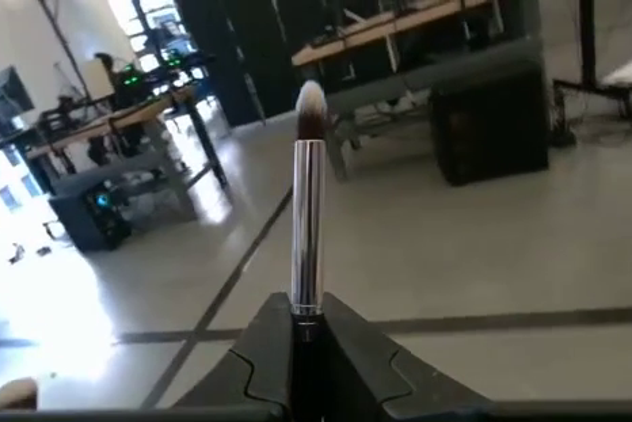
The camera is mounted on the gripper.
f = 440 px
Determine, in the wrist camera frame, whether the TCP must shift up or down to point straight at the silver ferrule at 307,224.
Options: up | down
up
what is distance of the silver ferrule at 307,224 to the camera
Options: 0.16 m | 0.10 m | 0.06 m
0.10 m
